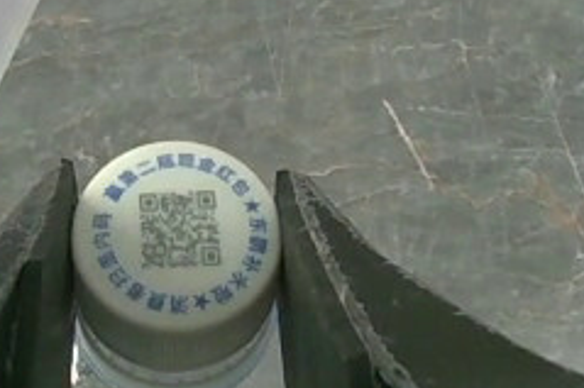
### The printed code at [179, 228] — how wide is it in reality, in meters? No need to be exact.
A gripper closing on the printed code at [179, 228] needs an opening of about 0.01 meters.

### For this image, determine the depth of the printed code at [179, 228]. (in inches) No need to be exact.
The distance from the camera to the printed code at [179, 228] is 5 inches.

